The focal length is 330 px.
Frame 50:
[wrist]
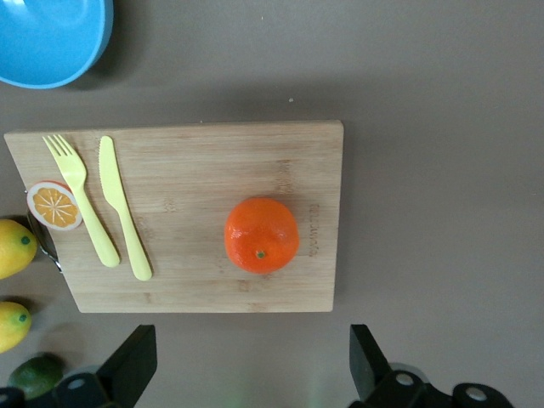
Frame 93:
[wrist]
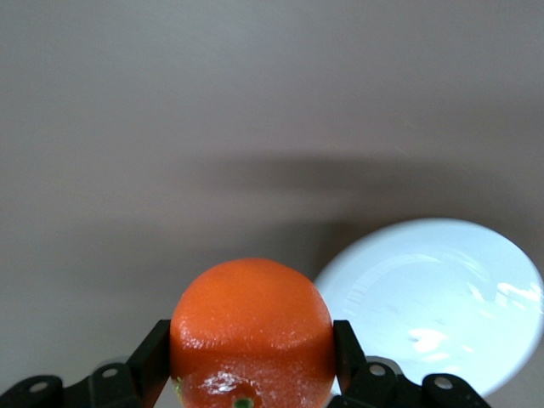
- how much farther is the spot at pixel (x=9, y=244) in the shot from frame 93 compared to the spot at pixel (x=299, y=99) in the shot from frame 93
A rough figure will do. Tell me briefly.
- 0.04 metres more distance.
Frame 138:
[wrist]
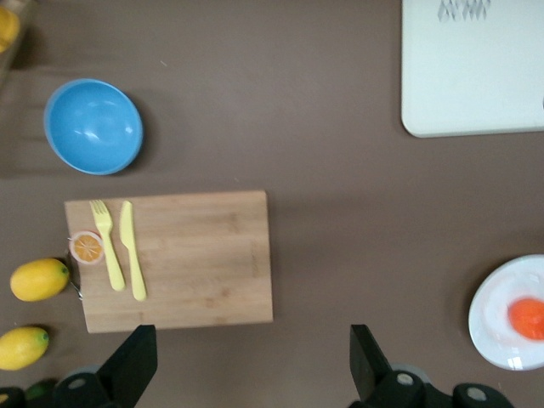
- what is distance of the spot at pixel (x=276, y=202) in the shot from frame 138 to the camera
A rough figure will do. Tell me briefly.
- 0.56 metres from the camera.
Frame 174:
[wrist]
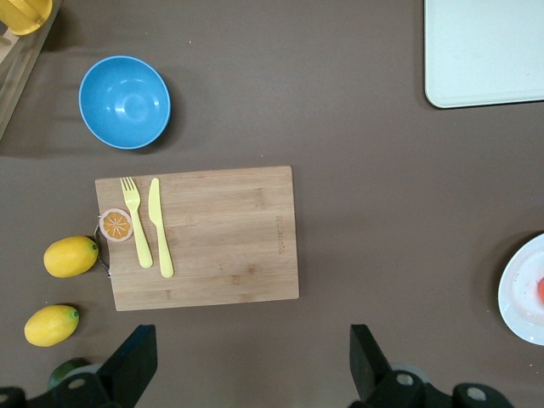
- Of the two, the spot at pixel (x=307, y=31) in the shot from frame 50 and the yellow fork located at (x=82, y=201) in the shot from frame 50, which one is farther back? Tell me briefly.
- The yellow fork located at (x=82, y=201) in the shot from frame 50, it's more distant.
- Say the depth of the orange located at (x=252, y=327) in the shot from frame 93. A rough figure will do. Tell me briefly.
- Depth: 0.12 metres.
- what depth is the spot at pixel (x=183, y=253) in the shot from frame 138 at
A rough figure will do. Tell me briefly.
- Close to 0.56 metres.
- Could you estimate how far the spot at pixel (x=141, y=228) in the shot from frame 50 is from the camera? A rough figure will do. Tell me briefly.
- It's about 0.36 metres away.
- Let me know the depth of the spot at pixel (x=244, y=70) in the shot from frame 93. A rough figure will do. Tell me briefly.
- Somewhere near 0.26 metres.
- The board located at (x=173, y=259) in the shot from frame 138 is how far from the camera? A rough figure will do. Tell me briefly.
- Its depth is about 0.56 metres.
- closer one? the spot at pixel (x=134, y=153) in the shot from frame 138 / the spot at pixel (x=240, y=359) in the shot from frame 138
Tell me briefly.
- The spot at pixel (x=134, y=153) in the shot from frame 138 is the nearer one.
